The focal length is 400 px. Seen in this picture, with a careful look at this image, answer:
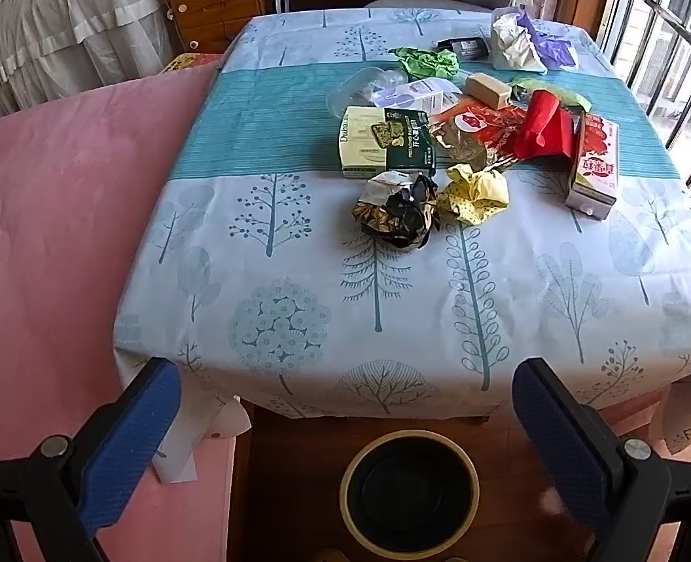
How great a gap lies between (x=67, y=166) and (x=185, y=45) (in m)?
0.900

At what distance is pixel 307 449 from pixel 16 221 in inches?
32.72

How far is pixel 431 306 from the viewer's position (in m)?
0.338

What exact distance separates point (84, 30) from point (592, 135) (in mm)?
1605

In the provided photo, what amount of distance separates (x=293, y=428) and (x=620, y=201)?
83.1 cm

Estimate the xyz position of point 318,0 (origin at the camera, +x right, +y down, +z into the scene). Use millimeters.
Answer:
(-100, -1055, 1258)

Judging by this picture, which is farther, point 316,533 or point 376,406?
point 316,533

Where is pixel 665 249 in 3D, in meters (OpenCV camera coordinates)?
(0.351, -0.027, 0.339)

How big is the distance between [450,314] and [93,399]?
18.06 inches

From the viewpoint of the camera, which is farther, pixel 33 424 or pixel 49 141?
pixel 49 141

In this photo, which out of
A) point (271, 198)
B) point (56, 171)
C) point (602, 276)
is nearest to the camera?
point (602, 276)

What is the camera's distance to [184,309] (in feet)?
1.162

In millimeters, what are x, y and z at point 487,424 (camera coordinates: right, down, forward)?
(343, 353, 894)

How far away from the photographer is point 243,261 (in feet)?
1.228

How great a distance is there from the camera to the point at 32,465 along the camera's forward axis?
5.9 cm

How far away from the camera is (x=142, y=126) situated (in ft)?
2.324

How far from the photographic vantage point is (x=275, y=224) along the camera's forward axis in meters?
0.393

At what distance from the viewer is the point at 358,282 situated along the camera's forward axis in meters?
0.353

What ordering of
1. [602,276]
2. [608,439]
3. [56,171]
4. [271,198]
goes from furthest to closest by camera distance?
[56,171] > [271,198] > [602,276] > [608,439]

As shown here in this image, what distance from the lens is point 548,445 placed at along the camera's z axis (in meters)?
0.088

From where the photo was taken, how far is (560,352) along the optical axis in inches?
12.07

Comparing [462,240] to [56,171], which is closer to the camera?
[462,240]

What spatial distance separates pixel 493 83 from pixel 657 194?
0.255 m
